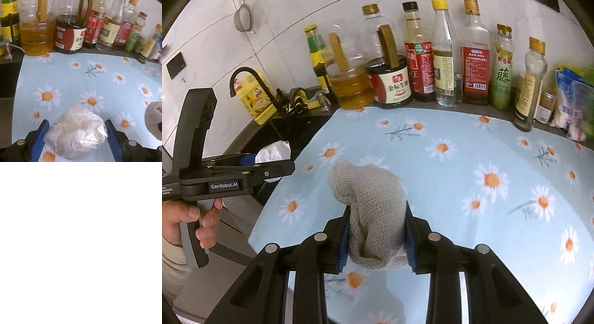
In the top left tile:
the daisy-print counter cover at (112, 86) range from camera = 11.8 inches.
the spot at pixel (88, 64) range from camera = 13.3 inches.
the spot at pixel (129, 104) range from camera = 10.7 inches.
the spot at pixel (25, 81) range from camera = 10.0 inches.
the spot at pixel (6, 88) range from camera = 14.0 inches.
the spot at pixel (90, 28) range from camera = 13.3 inches.
